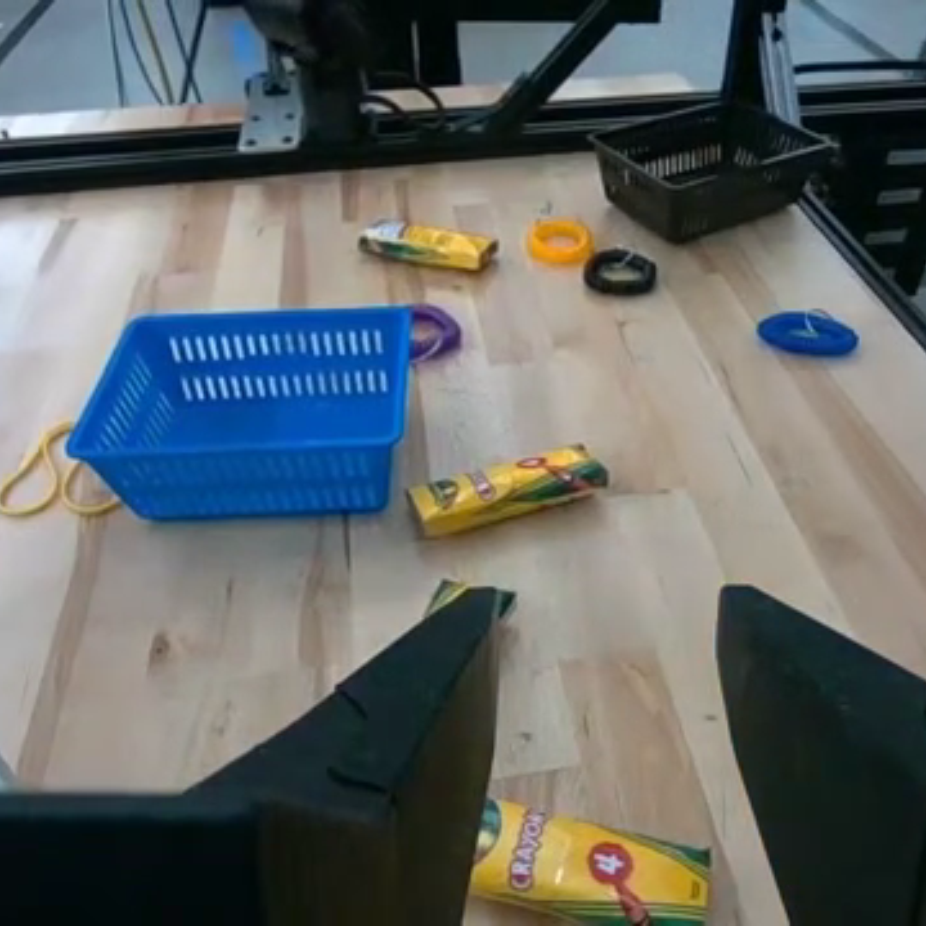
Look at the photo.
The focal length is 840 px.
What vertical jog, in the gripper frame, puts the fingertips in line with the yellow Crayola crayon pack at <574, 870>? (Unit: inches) 6.5 inches down
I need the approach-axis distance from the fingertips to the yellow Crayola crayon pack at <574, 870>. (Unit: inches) approximately 4.7 inches
